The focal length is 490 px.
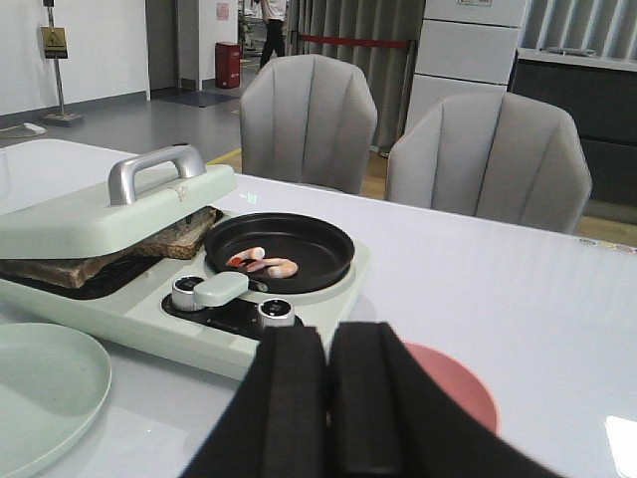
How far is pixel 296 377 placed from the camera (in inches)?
3.74

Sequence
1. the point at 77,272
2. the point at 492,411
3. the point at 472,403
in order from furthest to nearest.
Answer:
1. the point at 77,272
2. the point at 472,403
3. the point at 492,411

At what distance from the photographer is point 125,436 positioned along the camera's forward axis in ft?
1.254

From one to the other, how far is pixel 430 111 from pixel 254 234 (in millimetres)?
857

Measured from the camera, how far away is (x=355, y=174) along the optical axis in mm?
1762

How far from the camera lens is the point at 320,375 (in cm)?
9.7

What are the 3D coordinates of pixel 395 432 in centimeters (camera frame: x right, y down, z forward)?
(1.4, 3.5, 8.5)

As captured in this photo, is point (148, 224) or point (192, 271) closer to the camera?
point (148, 224)

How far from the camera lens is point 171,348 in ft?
1.388

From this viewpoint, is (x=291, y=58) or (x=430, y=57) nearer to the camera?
(x=291, y=58)

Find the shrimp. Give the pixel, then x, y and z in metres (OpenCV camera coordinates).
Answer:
[261, 263], at (-0.058, 0.038, 0.524)

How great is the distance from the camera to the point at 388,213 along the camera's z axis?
34.03 inches

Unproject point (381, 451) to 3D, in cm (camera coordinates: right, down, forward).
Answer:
(1.1, 3.7, 8.2)

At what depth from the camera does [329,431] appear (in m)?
0.088

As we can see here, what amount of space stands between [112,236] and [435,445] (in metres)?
0.398

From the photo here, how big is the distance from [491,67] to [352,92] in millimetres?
1630

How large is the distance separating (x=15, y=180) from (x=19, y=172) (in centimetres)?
4.2

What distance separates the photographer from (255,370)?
10.0cm
